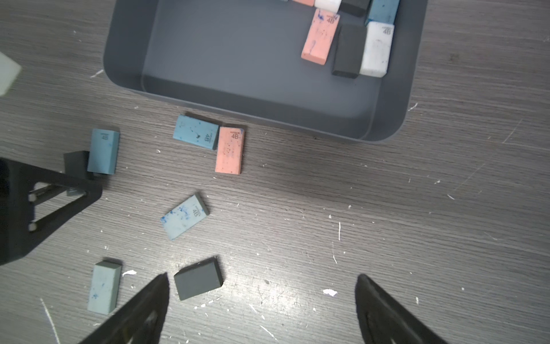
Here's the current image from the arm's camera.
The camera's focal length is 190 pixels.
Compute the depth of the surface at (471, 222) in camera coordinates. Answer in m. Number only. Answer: 0.184
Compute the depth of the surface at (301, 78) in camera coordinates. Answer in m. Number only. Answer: 0.199
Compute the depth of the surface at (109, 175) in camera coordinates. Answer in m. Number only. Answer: 0.212
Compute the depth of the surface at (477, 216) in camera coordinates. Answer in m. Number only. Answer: 0.184
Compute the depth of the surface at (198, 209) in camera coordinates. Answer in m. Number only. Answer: 0.194
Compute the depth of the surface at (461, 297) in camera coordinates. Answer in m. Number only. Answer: 0.182
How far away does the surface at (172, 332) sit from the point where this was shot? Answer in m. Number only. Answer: 0.200
